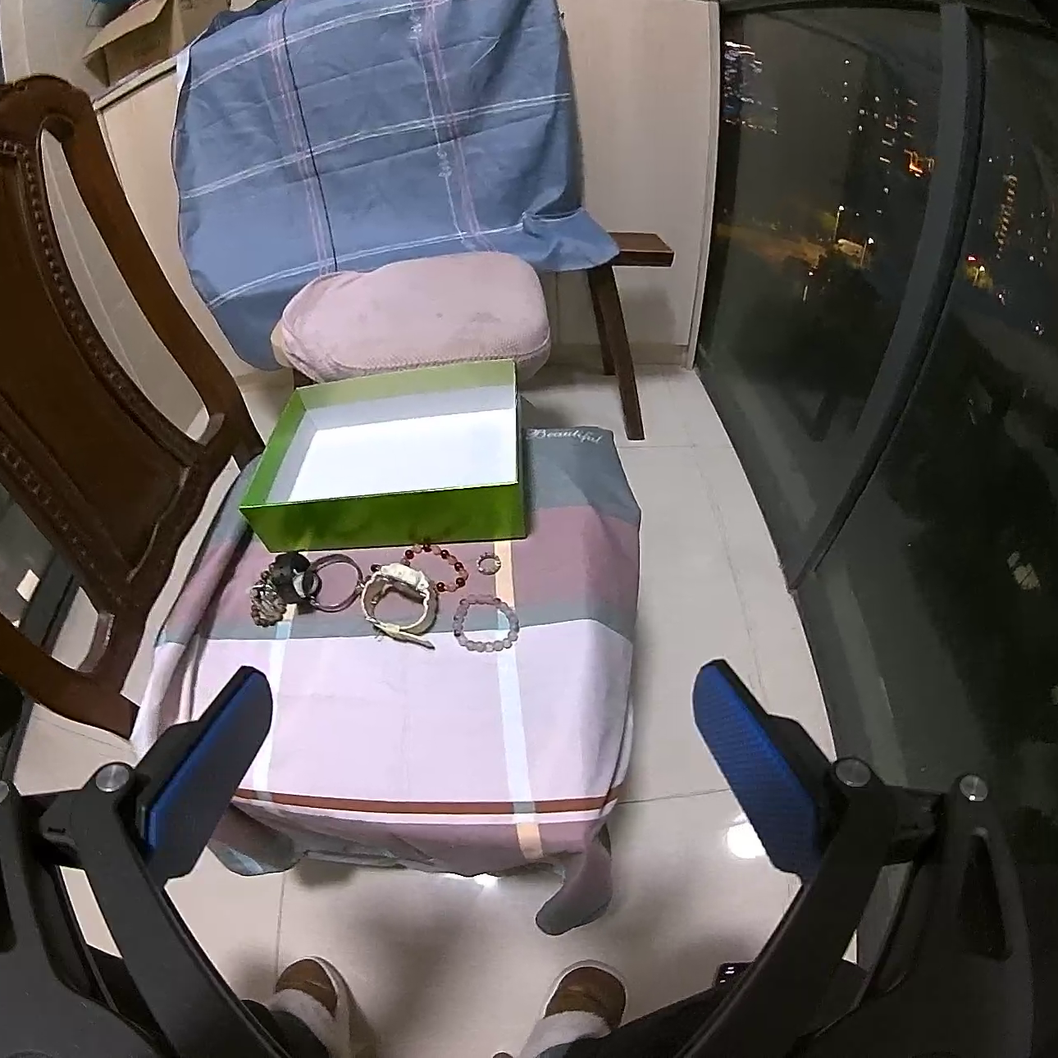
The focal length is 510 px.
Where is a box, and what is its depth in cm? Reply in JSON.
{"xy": [412, 456], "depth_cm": 57.6}
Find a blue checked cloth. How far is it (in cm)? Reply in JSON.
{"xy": [349, 130], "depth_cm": 84.6}
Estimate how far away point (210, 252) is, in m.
0.928
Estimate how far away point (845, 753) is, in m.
0.651
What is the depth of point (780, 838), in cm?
6.2
